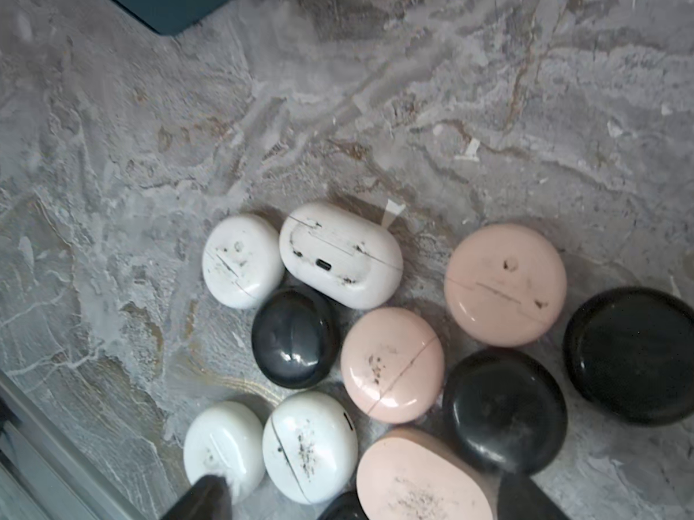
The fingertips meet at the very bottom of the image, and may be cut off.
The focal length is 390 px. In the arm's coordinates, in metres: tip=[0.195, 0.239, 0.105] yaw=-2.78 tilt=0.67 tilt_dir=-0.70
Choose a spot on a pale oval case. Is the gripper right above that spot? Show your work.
Pale oval case: at (341, 253)
Spot straight below the gripper: (438, 414)
Offset right in the image ≈ -0.042 m
Offset up in the image ≈ 0.069 m
Image right, in the arm's axes = (cos(yaw), sin(yaw)) = (cos(-2.78), sin(-2.78)) = (-0.935, -0.354)
Image up, in the arm's axes = (-sin(yaw), cos(yaw)) = (0.354, -0.935)
Move = offset right × image right + offset up × image up = -0.042 × (-0.935, -0.354) + 0.069 × (0.354, -0.935) = (0.064, -0.050) m
Goal = tip + move = (0.195, 0.239) + (0.064, -0.050) = (0.259, 0.189) m
Distance to move = √(0.064² + (-0.050)²) = 0.081 m
Lined up (within 0.02 m)? 0.081 ≥ 0.02, so no
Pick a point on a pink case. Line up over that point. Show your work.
Pink case: at (391, 361)
Spot straight below the gripper: (438, 414)
Offset right in the image ≈ -0.018 m
Offset up in the image ≈ 0.022 m
Image right, in the arm's axes = (cos(yaw), sin(yaw)) = (cos(-2.78), sin(-2.78)) = (-0.935, -0.354)
Image up, in the arm's axes = (-sin(yaw), cos(yaw)) = (0.354, -0.935)
Move = offset right × image right + offset up × image up = -0.018 × (-0.935, -0.354) + 0.022 × (0.354, -0.935) = (0.025, -0.014) m
Goal = tip + move = (0.195, 0.239) + (0.025, -0.014) = (0.220, 0.225) m
Distance to move = √(0.025² + (-0.014)²) = 0.029 m
Lined up to begin with (within 0.02 m)? 0.029 ≥ 0.02, so no
